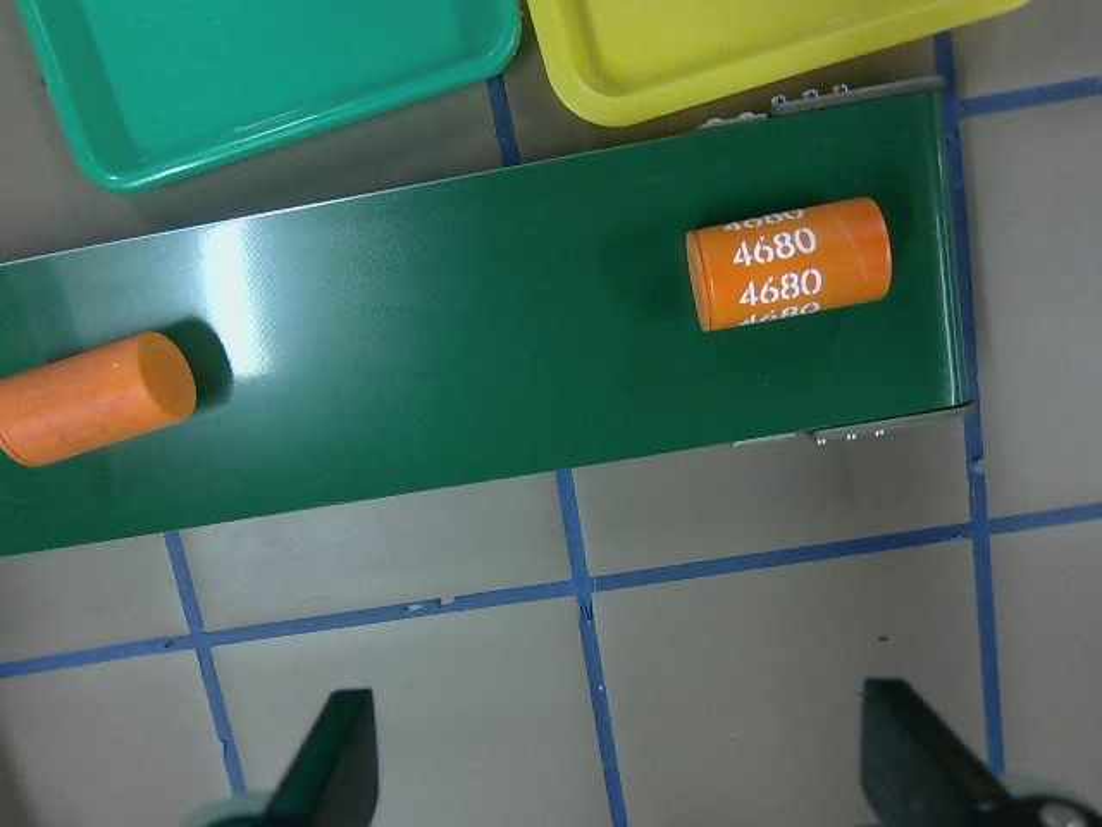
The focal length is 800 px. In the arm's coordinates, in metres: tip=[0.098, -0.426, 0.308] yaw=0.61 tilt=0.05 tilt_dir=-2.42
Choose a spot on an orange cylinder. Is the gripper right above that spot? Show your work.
Orange cylinder: pixel (109, 395)
Going straight down, the gripper lands at: (602, 449)
Error right in the image ≈ -0.232 m
Error up in the image ≈ 0.047 m
Image right, in the arm's axes = (cos(yaw), sin(yaw)) = (cos(0.61), sin(0.61)) = (0.820, 0.573)
Image up, in the arm's axes = (-sin(yaw), cos(yaw)) = (-0.573, 0.820)
Move = error right · image right + error up · image up = -0.232 · (0.820, 0.573) + 0.047 · (-0.573, 0.820) = (-0.217, -0.094) m
New position = tip + move = (0.098, -0.426) + (-0.217, -0.094) = (-0.119, -0.520) m
Length of the move = √((-0.217)² + (-0.094)²) = 0.236 m
Lined up (within 0.02 m)? 0.236 ≥ 0.02, so no
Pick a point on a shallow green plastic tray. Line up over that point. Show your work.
Shallow green plastic tray: pixel (169, 90)
Going straight down, the gripper lands at: (602, 449)
Error right in the image ≈ -0.236 m
Error up in the image ≈ 0.209 m
Image right, in the arm's axes = (cos(yaw), sin(yaw)) = (cos(0.61), sin(0.61)) = (0.820, 0.573)
Image up, in the arm's axes = (-sin(yaw), cos(yaw)) = (-0.573, 0.820)
Move = error right · image right + error up · image up = -0.236 · (0.820, 0.573) + 0.209 · (-0.573, 0.820) = (-0.313, 0.036) m
New position = tip + move = (0.098, -0.426) + (-0.313, 0.036) = (-0.215, -0.390) m
Length of the move = √((-0.313)² + 0.036²) = 0.315 m
Already lined up (within 0.02 m)? 0.315 ≥ 0.02, so no
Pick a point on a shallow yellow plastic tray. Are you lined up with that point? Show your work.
Shallow yellow plastic tray: pixel (629, 61)
Going straight down, the gripper lands at: (602, 449)
Error right in the image ≈ 0.018 m
Error up in the image ≈ 0.213 m
Image right, in the arm's axes = (cos(yaw), sin(yaw)) = (cos(0.61), sin(0.61)) = (0.820, 0.573)
Image up, in the arm's axes = (-sin(yaw), cos(yaw)) = (-0.573, 0.820)
Move = error right · image right + error up · image up = 0.018 · (0.820, 0.573) + 0.213 · (-0.573, 0.820) = (-0.107, 0.185) m
New position = tip + move = (0.098, -0.426) + (-0.107, 0.185) = (-0.009, -0.241) m
Length of the move = √((-0.107)² + 0.185²) = 0.214 m
Lined up (within 0.02 m)? 0.214 ≥ 0.02, so no
